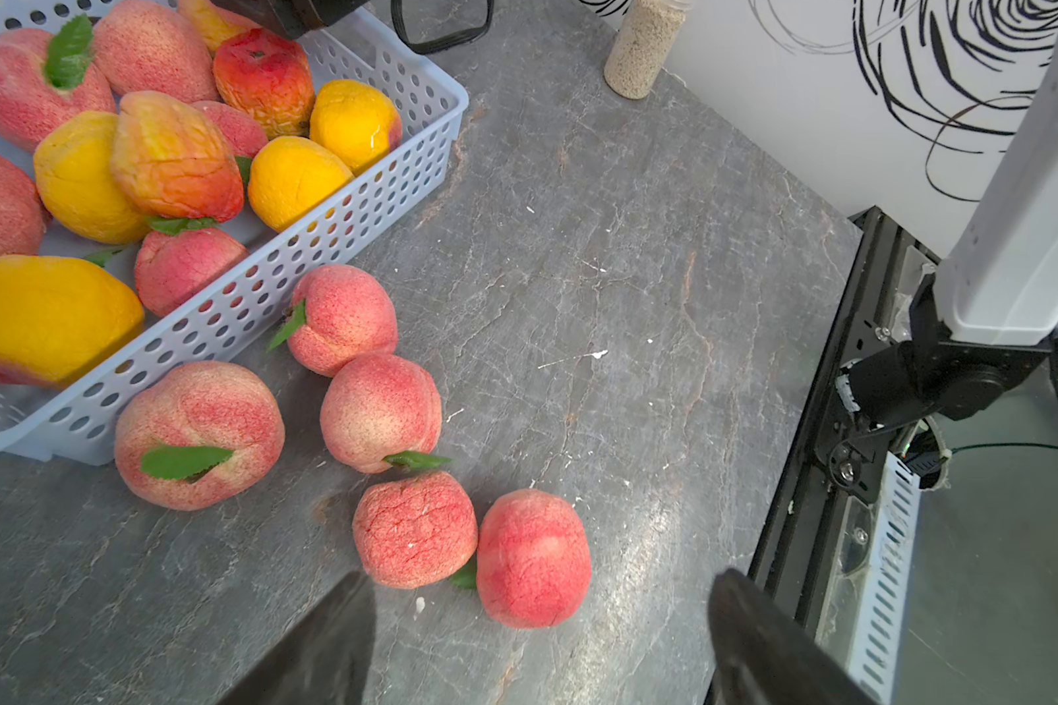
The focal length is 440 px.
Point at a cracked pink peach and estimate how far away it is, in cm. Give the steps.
Location: (415, 530)
Edges: (356, 546), (474, 515)
Size in pixels = √((474 − 356)² + (546 − 515)²) = 122 px
Physical size ≈ 6.5 cm
Depth = focal length × physical size ÷ size in pixels = 440 × 6.5 ÷ 122 = 23.4 cm
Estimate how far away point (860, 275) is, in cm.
54.1
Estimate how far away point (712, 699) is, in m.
0.302
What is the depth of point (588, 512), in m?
0.328
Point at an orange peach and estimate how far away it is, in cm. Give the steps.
Location: (380, 410)
Edges: (358, 358), (396, 453)
Size in pixels = √((396 − 358)² + (453 − 358)²) = 102 px
Physical size ≈ 5.7 cm
Depth = focal length × physical size ÷ size in pixels = 440 × 5.7 ÷ 102 = 24.6 cm
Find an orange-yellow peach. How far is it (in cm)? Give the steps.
Location: (173, 165)
Edges: (171, 217), (189, 105)
Size in pixels = √((189 − 171)² + (217 − 105)²) = 113 px
Physical size ≈ 6.3 cm
Depth = focal length × physical size ÷ size in pixels = 440 × 6.3 ÷ 113 = 24.5 cm
